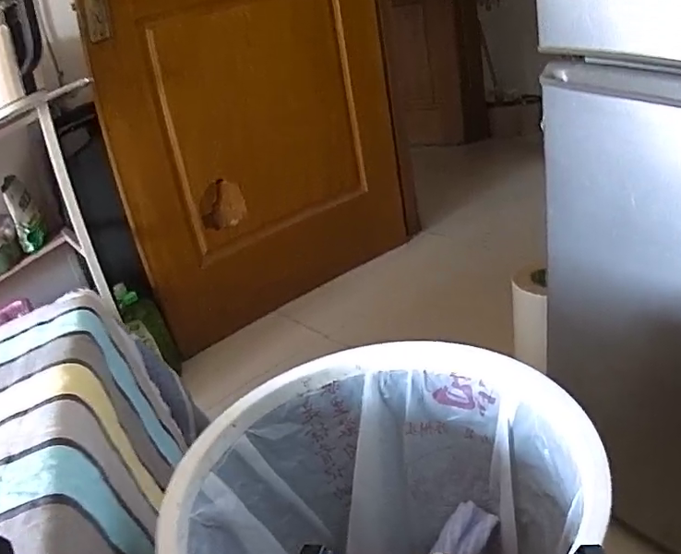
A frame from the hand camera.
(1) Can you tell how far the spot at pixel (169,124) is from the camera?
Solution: 1.23m
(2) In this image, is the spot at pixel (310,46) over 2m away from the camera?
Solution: no
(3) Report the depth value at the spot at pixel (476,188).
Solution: 2.15m
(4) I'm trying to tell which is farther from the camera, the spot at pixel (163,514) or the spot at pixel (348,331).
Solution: the spot at pixel (348,331)
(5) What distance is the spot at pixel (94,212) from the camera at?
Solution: 1.26m
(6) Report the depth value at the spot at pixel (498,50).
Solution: 2.98m
